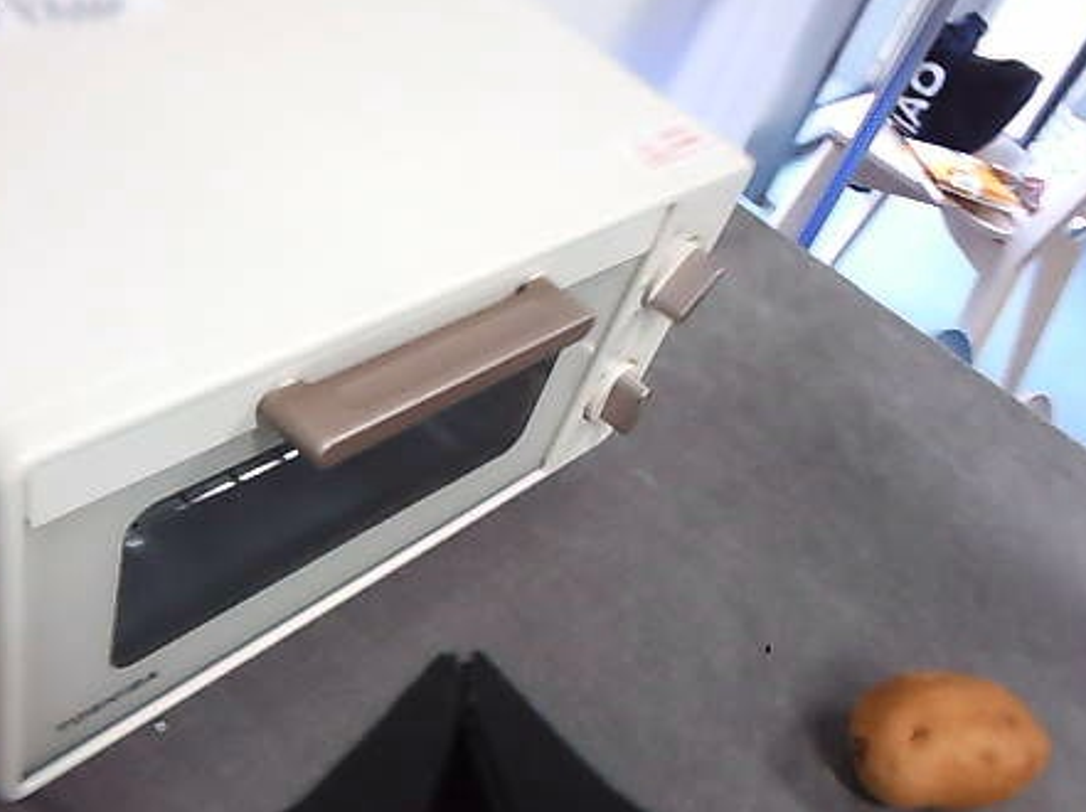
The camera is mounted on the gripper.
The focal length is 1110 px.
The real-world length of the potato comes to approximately 0.09 m.
